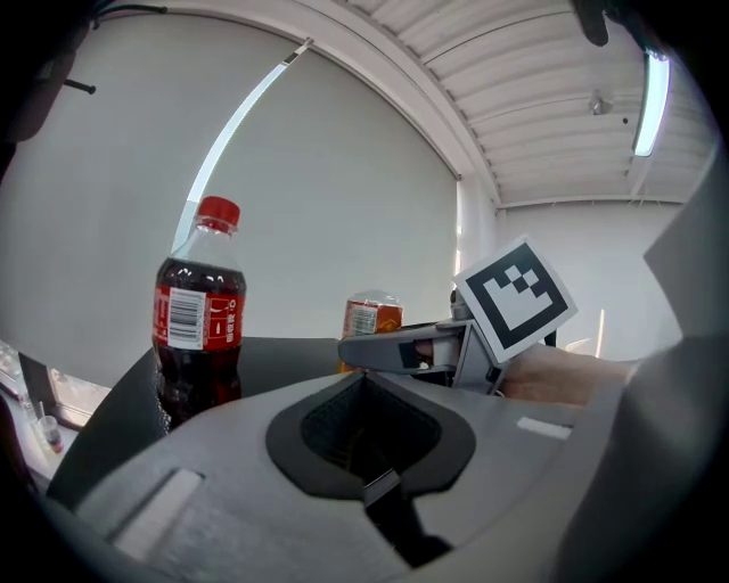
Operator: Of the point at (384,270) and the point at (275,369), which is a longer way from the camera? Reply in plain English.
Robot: The point at (384,270), I'd say.
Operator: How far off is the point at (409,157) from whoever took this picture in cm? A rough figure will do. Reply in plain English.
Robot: 102 centimeters, roughly.
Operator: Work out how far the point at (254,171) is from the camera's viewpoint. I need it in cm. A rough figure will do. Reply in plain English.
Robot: 48 centimeters, roughly.
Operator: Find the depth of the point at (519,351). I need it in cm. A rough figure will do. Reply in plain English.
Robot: Looks like 8 centimeters.
